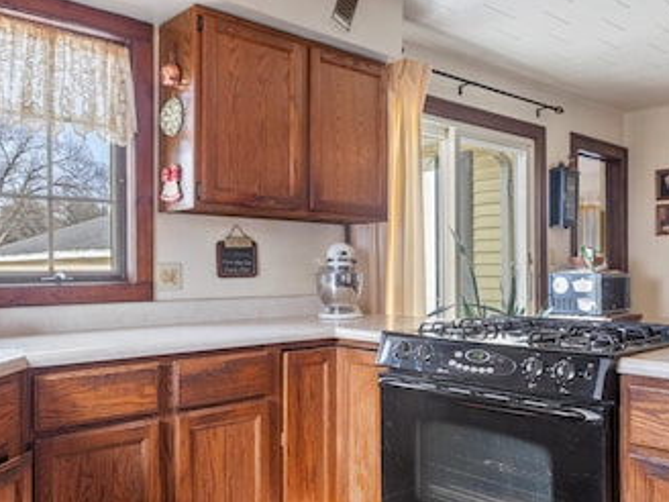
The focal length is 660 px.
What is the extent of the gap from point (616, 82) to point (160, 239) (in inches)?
140

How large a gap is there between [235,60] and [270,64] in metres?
0.17

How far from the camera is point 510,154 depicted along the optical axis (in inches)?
180

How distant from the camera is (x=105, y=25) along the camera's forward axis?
8.43 ft

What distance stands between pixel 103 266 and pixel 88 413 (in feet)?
2.87

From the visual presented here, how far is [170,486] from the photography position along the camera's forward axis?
6.56ft

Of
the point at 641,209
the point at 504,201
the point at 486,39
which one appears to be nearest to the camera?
the point at 486,39

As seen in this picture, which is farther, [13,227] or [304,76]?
[304,76]

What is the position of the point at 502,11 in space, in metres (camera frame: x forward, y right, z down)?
(3.45, 0.84, -1.19)

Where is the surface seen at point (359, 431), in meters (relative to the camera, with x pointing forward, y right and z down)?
(2.39, 0.09, 0.66)

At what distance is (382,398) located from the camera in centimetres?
224

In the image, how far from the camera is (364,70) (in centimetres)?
309

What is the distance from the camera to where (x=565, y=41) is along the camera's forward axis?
12.9 ft

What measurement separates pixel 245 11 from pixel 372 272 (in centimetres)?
132

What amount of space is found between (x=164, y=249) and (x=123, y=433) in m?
0.96

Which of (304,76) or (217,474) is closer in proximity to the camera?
(217,474)

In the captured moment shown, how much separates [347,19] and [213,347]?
160 centimetres

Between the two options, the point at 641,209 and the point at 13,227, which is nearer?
the point at 13,227

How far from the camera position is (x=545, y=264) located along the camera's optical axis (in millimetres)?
4631

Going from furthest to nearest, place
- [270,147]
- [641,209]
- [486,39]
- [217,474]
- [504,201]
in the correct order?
[641,209]
[504,201]
[486,39]
[270,147]
[217,474]

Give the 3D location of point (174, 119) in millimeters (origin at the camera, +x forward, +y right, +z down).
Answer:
(2578, -616, -497)

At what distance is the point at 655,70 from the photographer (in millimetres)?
4508

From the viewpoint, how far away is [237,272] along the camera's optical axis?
2.92 metres
